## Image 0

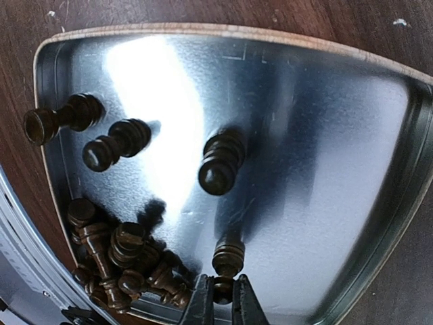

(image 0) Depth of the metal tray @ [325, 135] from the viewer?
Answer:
78 mm
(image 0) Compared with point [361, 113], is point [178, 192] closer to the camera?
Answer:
no
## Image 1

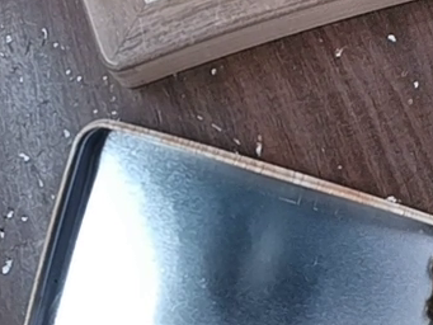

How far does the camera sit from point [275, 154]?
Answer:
165 mm
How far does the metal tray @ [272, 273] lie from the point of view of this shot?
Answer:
158 mm
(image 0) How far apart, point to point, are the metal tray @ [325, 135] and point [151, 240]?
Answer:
96 mm
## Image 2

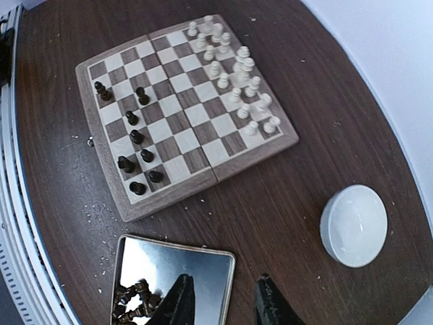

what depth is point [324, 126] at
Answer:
381 mm
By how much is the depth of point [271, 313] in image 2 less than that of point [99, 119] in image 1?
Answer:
92 mm
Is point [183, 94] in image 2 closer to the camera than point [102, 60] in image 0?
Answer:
no
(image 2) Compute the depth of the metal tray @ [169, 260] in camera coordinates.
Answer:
302 mm
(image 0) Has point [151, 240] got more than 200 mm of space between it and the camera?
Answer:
no
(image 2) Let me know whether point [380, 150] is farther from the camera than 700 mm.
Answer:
no
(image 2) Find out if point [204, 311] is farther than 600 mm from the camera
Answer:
no
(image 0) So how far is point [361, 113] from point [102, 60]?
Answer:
102 mm
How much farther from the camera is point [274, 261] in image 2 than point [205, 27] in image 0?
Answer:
258 mm
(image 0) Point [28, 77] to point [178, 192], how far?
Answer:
103 mm
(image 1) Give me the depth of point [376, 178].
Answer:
162 mm
